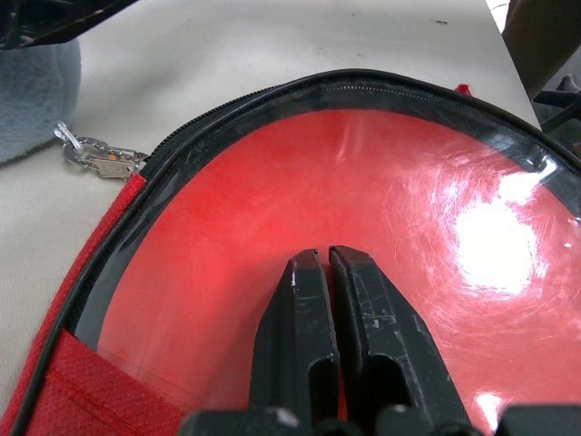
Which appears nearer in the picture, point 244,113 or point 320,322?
point 320,322

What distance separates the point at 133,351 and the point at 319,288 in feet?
0.158

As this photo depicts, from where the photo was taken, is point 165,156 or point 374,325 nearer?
point 374,325

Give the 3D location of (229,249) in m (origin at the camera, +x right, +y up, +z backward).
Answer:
(-0.018, -0.008, -0.106)

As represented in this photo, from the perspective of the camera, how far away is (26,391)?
2.93 inches

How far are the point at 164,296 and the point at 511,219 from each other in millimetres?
116

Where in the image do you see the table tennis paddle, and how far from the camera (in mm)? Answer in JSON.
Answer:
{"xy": [381, 218], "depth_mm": 118}

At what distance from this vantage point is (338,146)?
0.129 m

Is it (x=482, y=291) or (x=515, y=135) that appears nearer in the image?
(x=482, y=291)

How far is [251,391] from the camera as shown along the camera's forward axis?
0.061 m

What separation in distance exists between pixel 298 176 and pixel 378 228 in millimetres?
32

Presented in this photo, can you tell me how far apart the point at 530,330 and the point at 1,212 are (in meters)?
0.174

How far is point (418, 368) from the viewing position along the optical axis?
59 mm

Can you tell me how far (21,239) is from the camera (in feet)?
0.380

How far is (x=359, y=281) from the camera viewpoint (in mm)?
75

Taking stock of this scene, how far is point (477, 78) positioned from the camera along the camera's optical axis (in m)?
0.189

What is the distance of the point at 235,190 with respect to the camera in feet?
0.377

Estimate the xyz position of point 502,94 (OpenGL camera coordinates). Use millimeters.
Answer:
(111, 67, -184)

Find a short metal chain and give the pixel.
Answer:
[99, 155]
